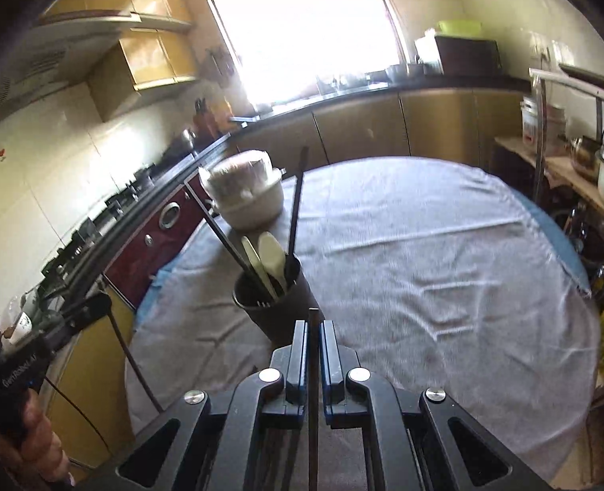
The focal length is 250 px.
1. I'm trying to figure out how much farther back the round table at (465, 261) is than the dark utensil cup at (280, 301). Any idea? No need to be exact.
70 millimeters
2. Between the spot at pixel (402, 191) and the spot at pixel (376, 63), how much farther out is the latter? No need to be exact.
843 millimeters
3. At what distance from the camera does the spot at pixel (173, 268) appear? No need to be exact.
562 millimeters
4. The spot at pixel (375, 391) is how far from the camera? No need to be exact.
66 millimeters
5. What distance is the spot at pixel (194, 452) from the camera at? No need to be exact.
45 millimeters
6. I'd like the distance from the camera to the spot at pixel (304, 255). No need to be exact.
431 millimeters
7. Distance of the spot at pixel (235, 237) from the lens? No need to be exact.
575 millimeters
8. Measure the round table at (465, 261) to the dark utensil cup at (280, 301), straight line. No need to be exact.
268 millimeters
